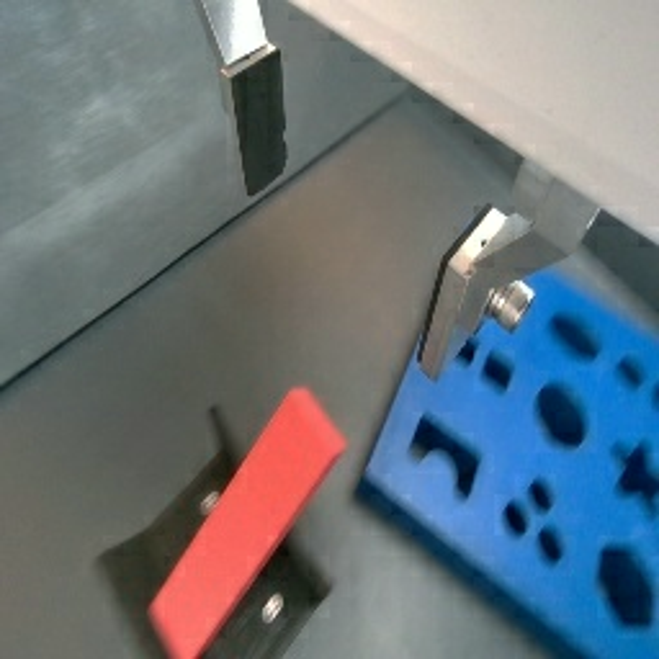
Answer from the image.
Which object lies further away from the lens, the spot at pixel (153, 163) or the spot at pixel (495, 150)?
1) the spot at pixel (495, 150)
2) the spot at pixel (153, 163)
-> 1) the spot at pixel (495, 150)
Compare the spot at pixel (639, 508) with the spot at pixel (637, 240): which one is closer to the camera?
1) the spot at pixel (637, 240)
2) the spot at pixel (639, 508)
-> 2) the spot at pixel (639, 508)
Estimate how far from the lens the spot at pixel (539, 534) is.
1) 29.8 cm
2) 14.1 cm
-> 1) 29.8 cm
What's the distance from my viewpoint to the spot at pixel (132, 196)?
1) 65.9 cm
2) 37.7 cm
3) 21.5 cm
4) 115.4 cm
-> 2) 37.7 cm
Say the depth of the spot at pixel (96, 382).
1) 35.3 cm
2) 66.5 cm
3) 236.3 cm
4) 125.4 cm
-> 1) 35.3 cm
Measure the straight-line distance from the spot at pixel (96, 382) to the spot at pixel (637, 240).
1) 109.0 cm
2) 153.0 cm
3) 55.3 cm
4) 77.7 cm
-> 3) 55.3 cm
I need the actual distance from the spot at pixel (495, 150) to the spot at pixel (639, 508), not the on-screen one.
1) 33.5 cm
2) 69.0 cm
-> 1) 33.5 cm
